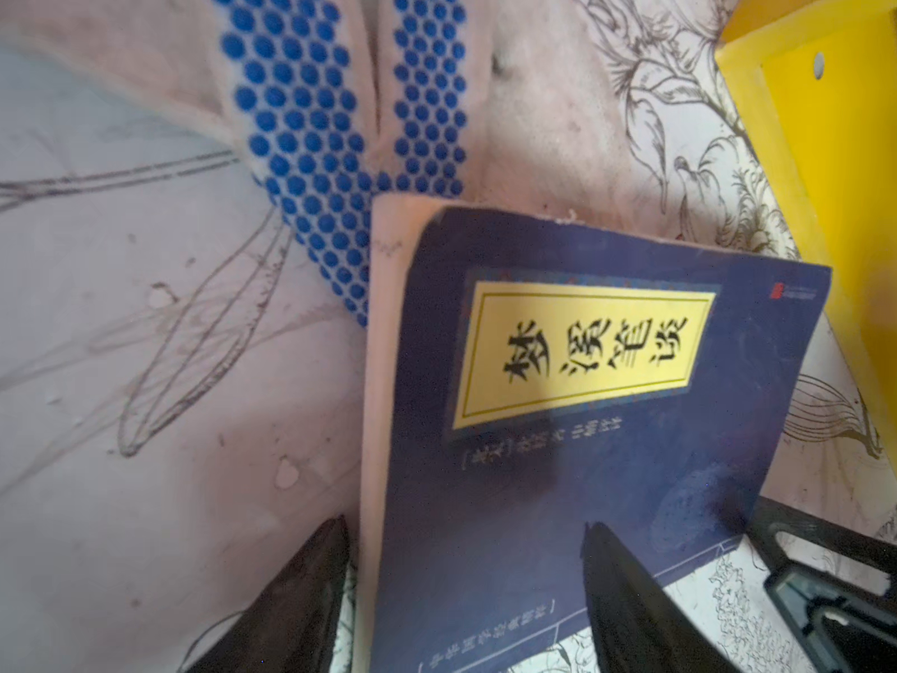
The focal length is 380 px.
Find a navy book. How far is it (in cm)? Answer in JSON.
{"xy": [559, 465], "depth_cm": 10.5}
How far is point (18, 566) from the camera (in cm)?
6.9
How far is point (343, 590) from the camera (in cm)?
9.2
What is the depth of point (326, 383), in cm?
9.1
